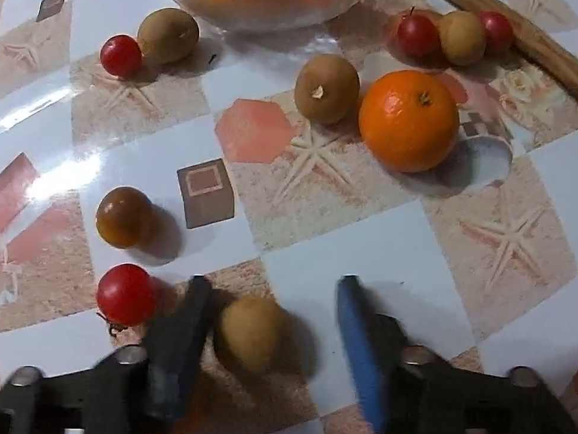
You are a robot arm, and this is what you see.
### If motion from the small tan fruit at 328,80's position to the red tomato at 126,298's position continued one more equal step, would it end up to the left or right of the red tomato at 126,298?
left

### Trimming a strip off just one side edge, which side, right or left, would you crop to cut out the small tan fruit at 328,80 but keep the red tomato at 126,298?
right

